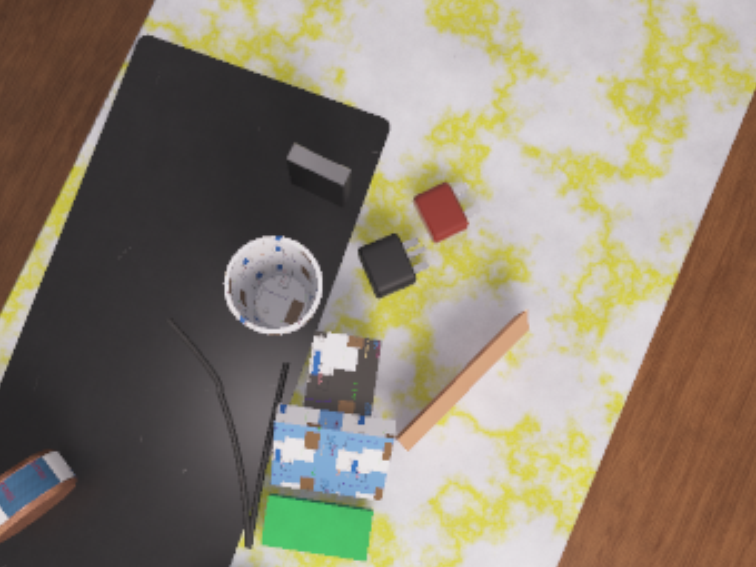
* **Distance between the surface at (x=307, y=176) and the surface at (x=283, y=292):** 0.104 m
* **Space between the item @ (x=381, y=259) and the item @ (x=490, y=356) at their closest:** 0.079 m
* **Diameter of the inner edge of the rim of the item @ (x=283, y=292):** 0.066 m
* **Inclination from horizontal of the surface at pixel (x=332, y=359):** 0 deg
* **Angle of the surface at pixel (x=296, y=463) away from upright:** 38 deg
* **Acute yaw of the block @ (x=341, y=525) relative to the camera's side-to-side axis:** 8 deg
